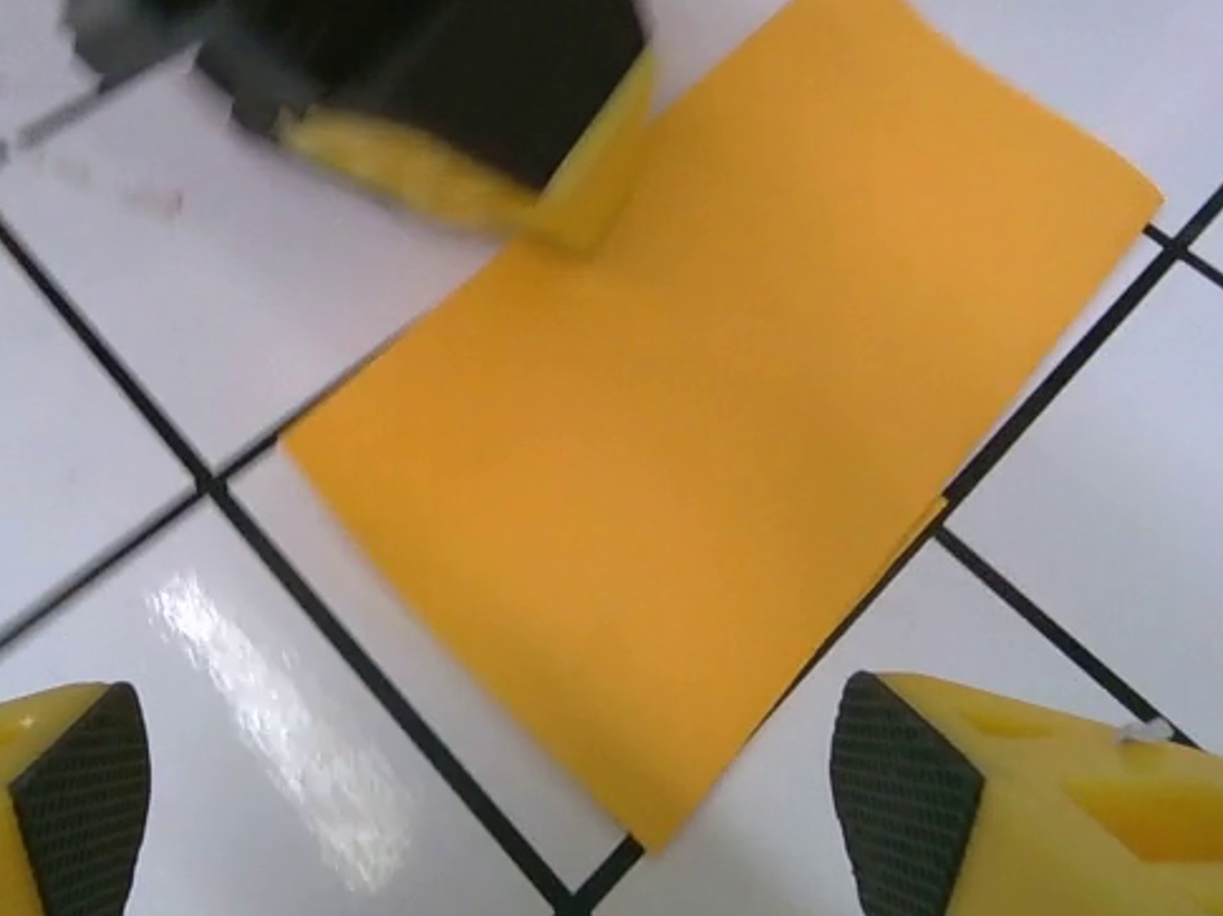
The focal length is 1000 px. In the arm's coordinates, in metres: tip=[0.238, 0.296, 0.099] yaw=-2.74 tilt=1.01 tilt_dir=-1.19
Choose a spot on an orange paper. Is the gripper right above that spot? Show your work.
Orange paper: at (636, 468)
Where the gripper would land: (476, 838)
Offset right in the picture ≈ 0.033 m
Offset up in the picture ≈ 0.067 m
Picture right, in the arm's axes = (cos(yaw), sin(yaw)) = (cos(-2.74), sin(-2.74)) = (-0.920, -0.391)
Picture up, in the arm's axes = (-sin(yaw), cos(yaw)) = (0.391, -0.920)
Move = offset right × picture right + offset up × picture up = 0.033 × (-0.920, -0.391) + 0.067 × (0.391, -0.920) = (-0.004, -0.075) m
Goal = tip + move = (0.238, 0.296) + (-0.004, -0.075) = (0.234, 0.221) m
Distance to move = √((-0.004)² + (-0.075)²) = 0.075 m
Lined up (within 0.02 m)? 0.075 ≥ 0.02, so no
